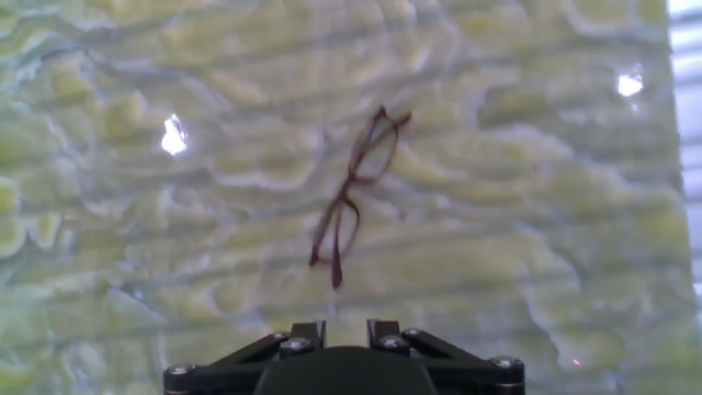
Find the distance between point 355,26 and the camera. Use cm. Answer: Close to 35.3cm.
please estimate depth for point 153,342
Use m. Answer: Maybe 0.421m.
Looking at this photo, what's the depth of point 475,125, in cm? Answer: Estimated at 35.0cm.
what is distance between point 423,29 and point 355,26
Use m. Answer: Best guess: 0.048m.
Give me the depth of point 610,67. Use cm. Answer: I'd estimate 33.0cm.
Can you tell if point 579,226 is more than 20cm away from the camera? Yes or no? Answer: Yes.
